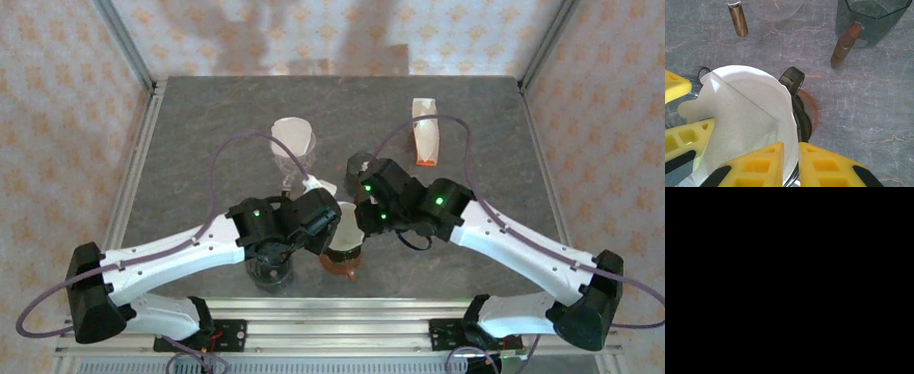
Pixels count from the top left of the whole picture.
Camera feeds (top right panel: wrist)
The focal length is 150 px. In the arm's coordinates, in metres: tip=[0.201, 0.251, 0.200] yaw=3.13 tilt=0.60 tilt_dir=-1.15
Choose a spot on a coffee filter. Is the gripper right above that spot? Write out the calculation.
Coffee filter: pixel (743, 113)
Going straight down, the gripper lands at: (820, 120)
Offset right in the image ≈ -0.062 m
Offset up in the image ≈ 0.019 m
Image right, in the arm's axes = (cos(yaw), sin(yaw)) = (cos(3.13), sin(3.13)) = (-1.000, 0.012)
Image up, in the arm's axes = (-sin(yaw), cos(yaw)) = (-0.012, -1.000)
Move = offset right · image right + offset up · image up = -0.062 · (-1.000, 0.012) + 0.019 · (-0.012, -1.000) = (0.062, -0.020) m
Goal = tip + move = (0.201, 0.251) + (0.062, -0.020) = (0.263, 0.231) m
Distance to move = √(0.062² + (-0.020)²) = 0.065 m
Lined up (within 0.02 m)? 0.065 ≥ 0.02, so no
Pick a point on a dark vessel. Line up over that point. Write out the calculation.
Dark vessel: pixel (844, 44)
Going straight down, the gripper lands at: (820, 120)
Offset right in the image ≈ 0.039 m
Offset up in the image ≈ 0.098 m
Image right, in the arm's axes = (cos(yaw), sin(yaw)) = (cos(3.13), sin(3.13)) = (-1.000, 0.012)
Image up, in the arm's axes = (-sin(yaw), cos(yaw)) = (-0.012, -1.000)
Move = offset right · image right + offset up · image up = 0.039 · (-1.000, 0.012) + 0.098 · (-0.012, -1.000) = (-0.040, -0.098) m
Goal = tip + move = (0.201, 0.251) + (-0.040, -0.098) = (0.161, 0.153) m
Distance to move = √((-0.040)² + (-0.098)²) = 0.106 m
Lined up already (within 0.02 m)? 0.106 ≥ 0.02, so no
